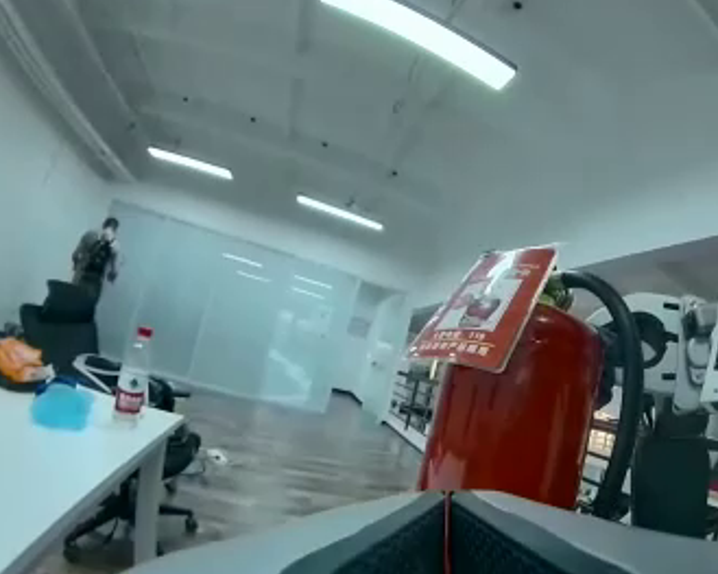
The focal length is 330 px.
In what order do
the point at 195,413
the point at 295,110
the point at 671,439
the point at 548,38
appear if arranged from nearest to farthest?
the point at 671,439
the point at 548,38
the point at 195,413
the point at 295,110

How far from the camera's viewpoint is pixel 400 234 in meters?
5.704

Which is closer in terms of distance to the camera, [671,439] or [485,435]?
[485,435]

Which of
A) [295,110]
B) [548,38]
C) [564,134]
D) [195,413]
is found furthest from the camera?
[295,110]

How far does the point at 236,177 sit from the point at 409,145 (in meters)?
2.943

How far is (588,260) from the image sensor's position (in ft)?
7.146

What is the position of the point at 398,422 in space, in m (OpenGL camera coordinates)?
(0.561, -2.132, -4.916)

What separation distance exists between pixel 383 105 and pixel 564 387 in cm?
409.0

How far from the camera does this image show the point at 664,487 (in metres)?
0.430

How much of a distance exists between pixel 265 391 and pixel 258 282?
1.694 meters

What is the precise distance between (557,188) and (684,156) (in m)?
1.311

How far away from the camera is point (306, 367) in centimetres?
522.4

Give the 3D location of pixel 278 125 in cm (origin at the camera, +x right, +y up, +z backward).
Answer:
(-120.0, 228.3, -465.4)

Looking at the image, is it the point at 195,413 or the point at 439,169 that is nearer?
the point at 195,413

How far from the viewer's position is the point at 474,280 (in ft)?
0.926

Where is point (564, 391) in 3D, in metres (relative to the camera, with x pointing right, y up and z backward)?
(0.135, -0.069, -0.184)

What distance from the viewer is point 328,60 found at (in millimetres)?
3249

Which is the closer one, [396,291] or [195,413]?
[195,413]

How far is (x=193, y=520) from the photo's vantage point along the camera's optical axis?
1404 mm

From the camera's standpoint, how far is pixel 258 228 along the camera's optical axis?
5.481 metres

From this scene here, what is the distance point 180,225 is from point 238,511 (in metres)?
4.695

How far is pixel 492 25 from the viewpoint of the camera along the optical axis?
7.107 ft

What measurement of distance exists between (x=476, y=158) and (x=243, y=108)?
3202 mm
